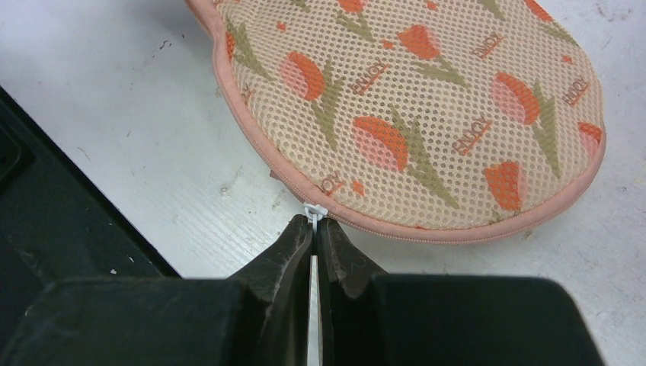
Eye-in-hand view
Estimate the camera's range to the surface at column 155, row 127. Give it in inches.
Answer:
9
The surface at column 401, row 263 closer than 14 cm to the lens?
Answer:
no
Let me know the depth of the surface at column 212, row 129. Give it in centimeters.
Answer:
23
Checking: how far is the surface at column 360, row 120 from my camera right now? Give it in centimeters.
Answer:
15
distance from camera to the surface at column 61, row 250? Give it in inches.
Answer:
9
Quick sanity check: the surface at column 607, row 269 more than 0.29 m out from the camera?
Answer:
no
